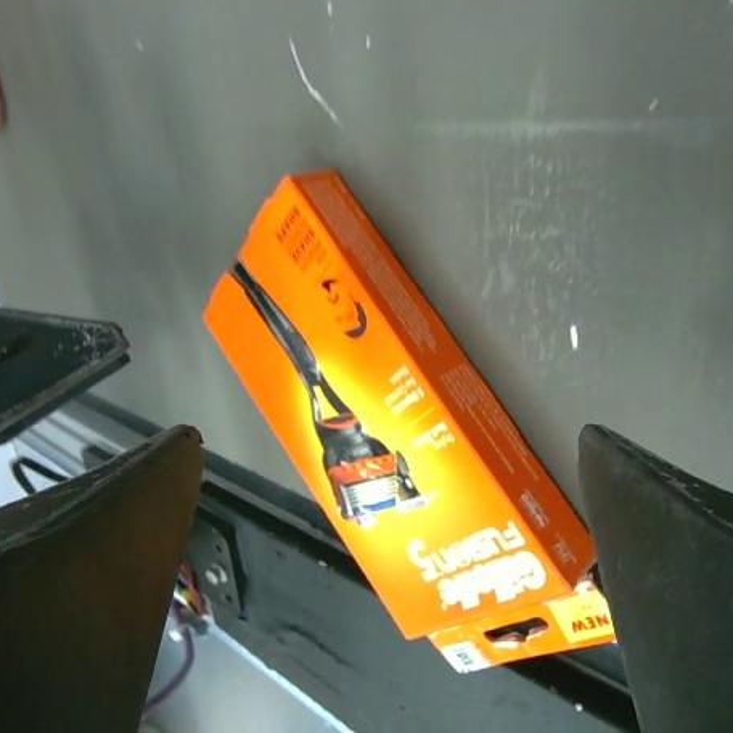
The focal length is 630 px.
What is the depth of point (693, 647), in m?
0.09
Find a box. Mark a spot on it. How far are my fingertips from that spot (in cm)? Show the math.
Where the fingertips would meet: at (389, 438), depth ≈ 14.9 cm
Box: at (460, 531), depth ≈ 23.2 cm
Forward = object depth − fingertip depth = 23.2 − 14.9 = 8.3 cm
Right of the fingertips ≈ 2.4 cm
Down from the fingertips ≈ 4.6 cm
Distance = √(forward² + right² + down²) = √(8.3² + 2.4² + 4.6²) = 9.8 cm
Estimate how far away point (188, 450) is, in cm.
13.8
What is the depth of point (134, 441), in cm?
45.9
